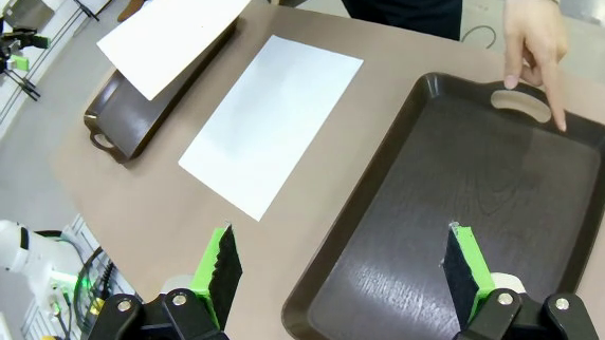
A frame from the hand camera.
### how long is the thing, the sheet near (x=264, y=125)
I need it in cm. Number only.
29.3

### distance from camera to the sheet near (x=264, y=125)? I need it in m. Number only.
0.601

